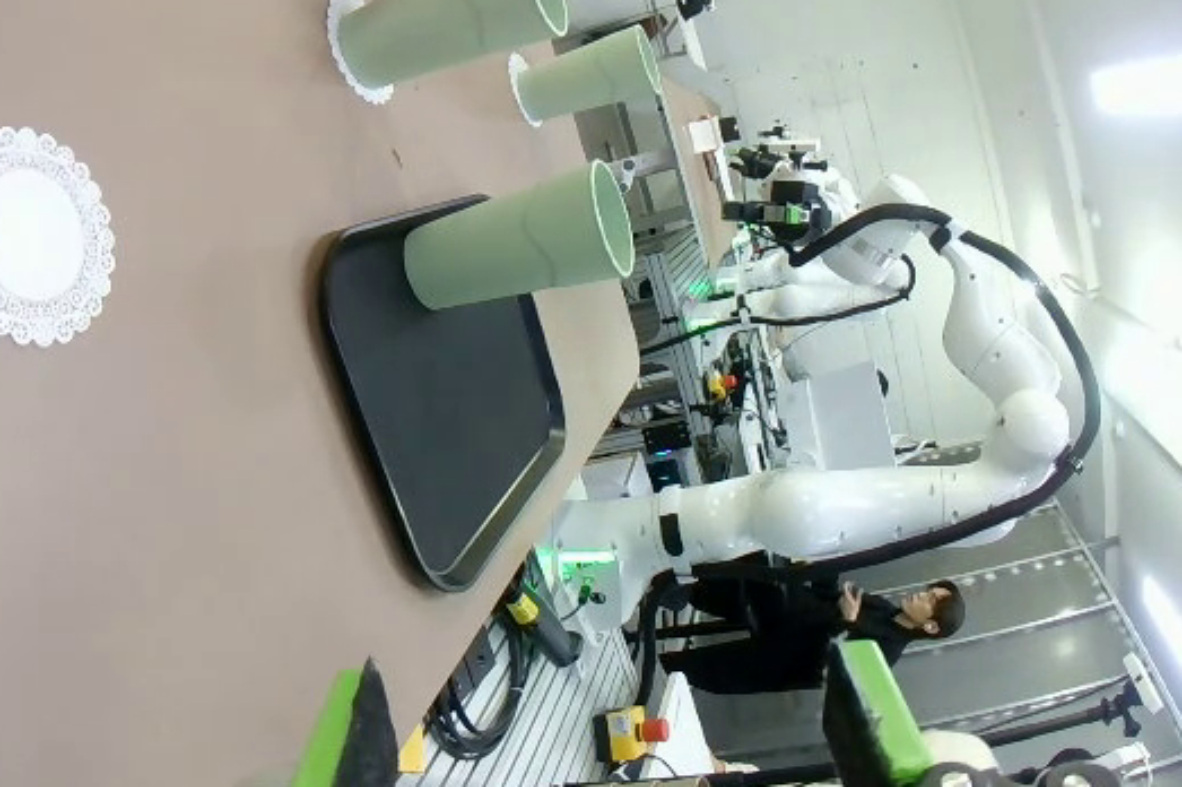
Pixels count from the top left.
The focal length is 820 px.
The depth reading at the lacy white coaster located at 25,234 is twenty-eight centimetres.
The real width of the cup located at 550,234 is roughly seven centimetres.
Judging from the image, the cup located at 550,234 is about seventeen centimetres long.
